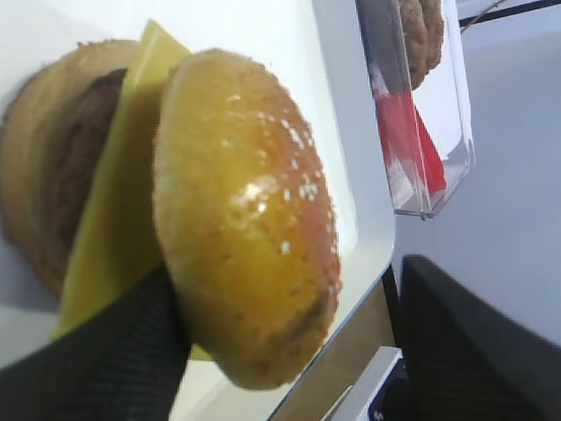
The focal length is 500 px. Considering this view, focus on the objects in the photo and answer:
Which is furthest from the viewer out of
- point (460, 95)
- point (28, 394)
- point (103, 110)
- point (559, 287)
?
point (559, 287)

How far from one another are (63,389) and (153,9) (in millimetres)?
169

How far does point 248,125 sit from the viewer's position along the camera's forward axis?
0.105m

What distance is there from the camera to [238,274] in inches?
3.98

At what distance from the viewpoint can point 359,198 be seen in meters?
0.338

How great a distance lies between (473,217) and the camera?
157.6cm

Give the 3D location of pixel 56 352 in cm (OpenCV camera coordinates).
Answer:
(-3.4, 2.2, 7.8)

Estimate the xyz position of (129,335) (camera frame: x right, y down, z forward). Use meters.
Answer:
(-0.025, 0.020, 0.083)

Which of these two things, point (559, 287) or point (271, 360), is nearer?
point (271, 360)

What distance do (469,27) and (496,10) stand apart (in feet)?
0.203

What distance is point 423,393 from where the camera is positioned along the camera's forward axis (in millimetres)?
106

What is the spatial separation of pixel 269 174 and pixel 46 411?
6.0 cm

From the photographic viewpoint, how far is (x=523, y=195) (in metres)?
1.472

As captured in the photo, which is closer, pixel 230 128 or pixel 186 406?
pixel 230 128

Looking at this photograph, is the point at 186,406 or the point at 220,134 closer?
the point at 220,134

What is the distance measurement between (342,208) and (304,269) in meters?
0.221

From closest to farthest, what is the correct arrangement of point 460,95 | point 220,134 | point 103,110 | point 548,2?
1. point 220,134
2. point 103,110
3. point 460,95
4. point 548,2

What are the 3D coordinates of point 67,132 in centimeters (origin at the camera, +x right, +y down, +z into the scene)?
(-5.8, -2.1, 13.7)

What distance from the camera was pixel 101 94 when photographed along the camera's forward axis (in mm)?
138

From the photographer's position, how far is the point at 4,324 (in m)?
0.149

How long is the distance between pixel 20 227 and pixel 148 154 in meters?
0.043

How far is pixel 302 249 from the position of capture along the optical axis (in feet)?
0.366

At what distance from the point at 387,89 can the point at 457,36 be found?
31.5cm
